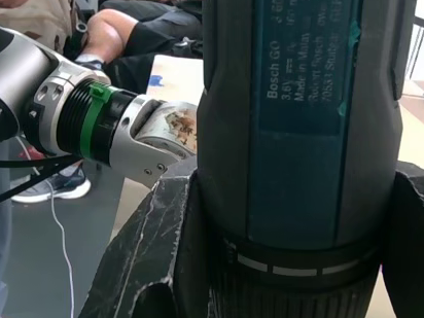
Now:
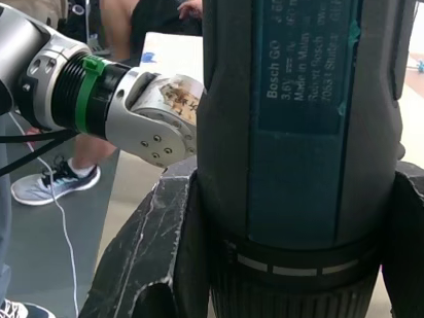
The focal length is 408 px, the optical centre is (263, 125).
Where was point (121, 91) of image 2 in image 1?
[127, 118]
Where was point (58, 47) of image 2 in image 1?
[65, 74]
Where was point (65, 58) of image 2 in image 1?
[72, 85]
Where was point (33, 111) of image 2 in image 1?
[38, 137]
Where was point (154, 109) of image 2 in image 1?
[159, 138]
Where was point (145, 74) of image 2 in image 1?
[151, 101]
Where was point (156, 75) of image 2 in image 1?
[162, 102]
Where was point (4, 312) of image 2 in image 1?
out of view
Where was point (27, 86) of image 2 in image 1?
[33, 113]
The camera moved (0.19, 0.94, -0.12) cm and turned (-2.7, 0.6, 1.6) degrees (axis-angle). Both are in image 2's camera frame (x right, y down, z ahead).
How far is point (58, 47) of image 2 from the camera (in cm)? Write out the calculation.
In image 1: (65, 74)
Lens distortion: small
With the camera's turn undone = (65, 74) rotated by (2.7, -0.6, -1.6) degrees = (57, 60)
Parallax in y = 60 − 47 = 13 px
Pixels from centre = 60 − 125 = -65 px
Depth = (focal length × move down − pixels from centre × move ahead) / parallax = (408 × 0.94 − (-65) × (-0.12)) / 13 = (383.52 − 7.8) / 13 = 375.72 / 13 = 28.9 cm
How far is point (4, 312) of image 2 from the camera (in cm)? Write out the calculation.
In image 1: out of view, so can't triangulate
Depth by eye ≈ 90.6 cm
